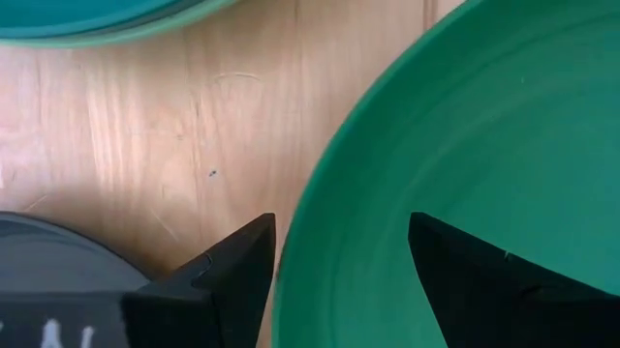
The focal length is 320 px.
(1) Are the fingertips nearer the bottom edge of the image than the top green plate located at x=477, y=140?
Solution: Yes.
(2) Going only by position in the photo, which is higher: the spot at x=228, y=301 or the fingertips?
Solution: The fingertips.
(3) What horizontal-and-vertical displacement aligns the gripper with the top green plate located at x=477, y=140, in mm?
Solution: right by 54, up by 27
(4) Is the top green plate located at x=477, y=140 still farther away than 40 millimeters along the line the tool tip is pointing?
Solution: No.
